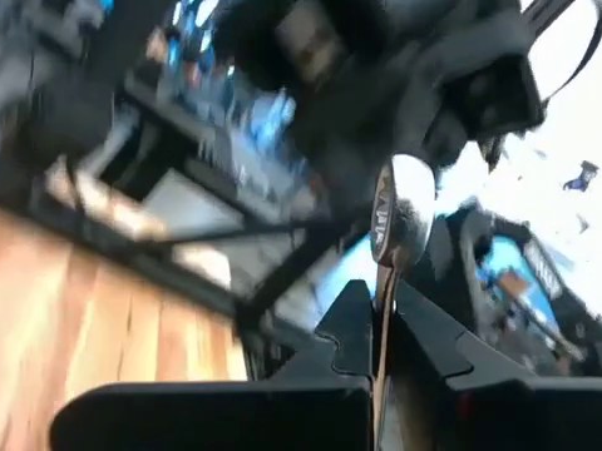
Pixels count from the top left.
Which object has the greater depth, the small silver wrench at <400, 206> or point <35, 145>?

point <35, 145>

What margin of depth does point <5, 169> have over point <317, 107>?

32.2 cm

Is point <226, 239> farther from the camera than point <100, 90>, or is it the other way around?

point <226, 239>

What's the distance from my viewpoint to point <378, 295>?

9.1 cm

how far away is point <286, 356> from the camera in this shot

70.4 cm

